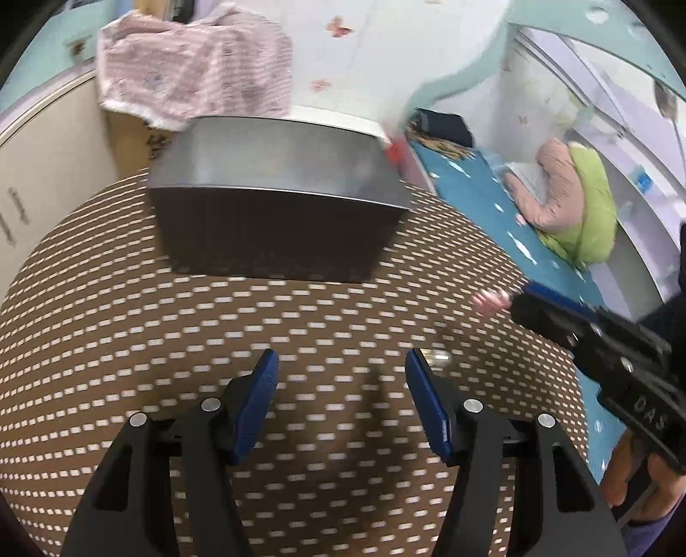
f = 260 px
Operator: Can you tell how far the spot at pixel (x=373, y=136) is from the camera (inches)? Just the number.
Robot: 7.2
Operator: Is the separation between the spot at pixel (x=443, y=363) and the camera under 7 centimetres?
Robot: no
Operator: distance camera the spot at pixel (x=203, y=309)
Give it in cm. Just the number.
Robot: 14.1
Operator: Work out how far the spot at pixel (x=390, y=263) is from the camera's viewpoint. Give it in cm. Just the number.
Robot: 20.4
